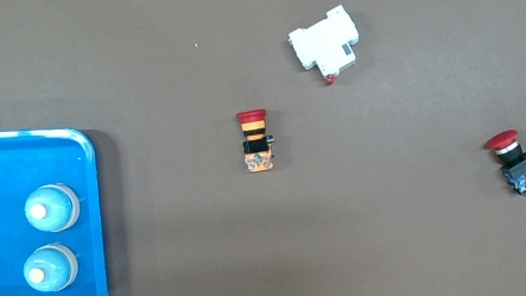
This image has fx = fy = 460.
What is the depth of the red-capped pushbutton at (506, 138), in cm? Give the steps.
Real span ≈ 3.8 cm
Endpoints: (488, 148), (517, 133)
Apparent span = √((517 - 488)² + (148 - 133)²) = 33 px
Depth = focal length · real span / apparent span = 460 · 3.8 / 33 = 53.0 cm
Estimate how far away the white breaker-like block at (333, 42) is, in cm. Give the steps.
Real span ≈ 7.7 cm
Endpoints: (301, 61), (357, 29)
Apparent span = √((357 - 301)² + (61 - 29)²) = 64 px
Depth = focal length · real span / apparent span = 460 · 7.7 / 64 = 55.3 cm
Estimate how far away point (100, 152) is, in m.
0.618
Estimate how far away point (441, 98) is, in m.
0.586
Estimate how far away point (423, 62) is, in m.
0.583
